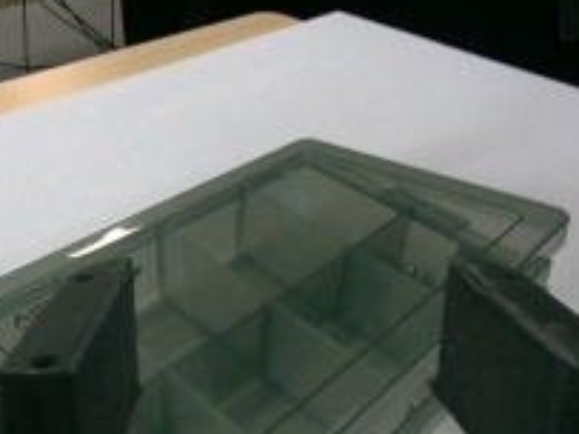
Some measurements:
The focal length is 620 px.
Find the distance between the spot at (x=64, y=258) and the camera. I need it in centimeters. about 23.1 centimeters
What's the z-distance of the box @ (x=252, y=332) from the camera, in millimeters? about 221 millimeters
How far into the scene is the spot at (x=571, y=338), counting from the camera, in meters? about 0.078 meters
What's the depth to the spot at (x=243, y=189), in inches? about 11.3 inches
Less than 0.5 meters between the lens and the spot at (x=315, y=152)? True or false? true
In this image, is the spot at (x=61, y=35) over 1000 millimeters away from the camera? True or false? true
